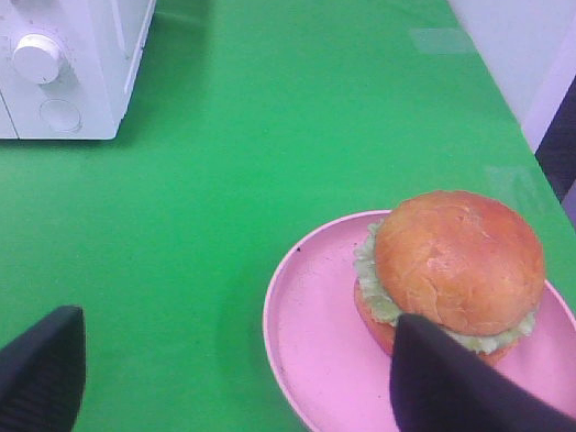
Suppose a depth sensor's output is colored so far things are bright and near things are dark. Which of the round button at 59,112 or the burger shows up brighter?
The round button.
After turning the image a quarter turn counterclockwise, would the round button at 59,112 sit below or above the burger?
Below.
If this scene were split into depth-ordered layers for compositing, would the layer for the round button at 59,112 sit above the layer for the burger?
No.
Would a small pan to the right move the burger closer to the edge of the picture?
No.
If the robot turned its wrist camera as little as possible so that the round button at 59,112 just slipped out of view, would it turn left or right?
Right.
